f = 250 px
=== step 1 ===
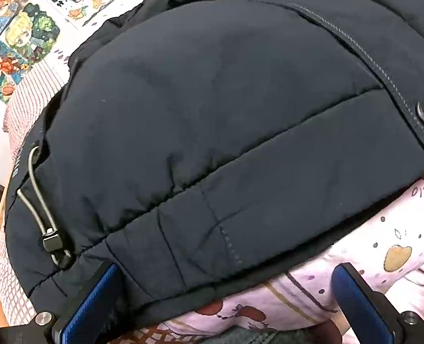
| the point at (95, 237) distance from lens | 10.7 centimetres. |
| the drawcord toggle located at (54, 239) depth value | 10.5 centimetres. |
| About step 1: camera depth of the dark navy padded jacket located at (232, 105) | 9.7 centimetres. |
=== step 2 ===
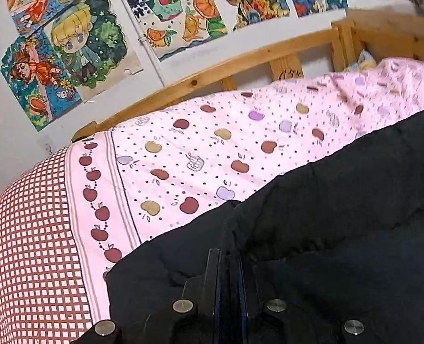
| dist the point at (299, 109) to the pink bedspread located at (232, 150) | 9.8 centimetres. |
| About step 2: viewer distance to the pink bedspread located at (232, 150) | 26.7 centimetres. |
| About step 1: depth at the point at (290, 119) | 9.1 centimetres. |
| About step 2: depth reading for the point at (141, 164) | 26.1 centimetres. |
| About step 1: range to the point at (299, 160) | 8.9 centimetres. |
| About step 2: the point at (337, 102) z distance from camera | 28.5 centimetres. |
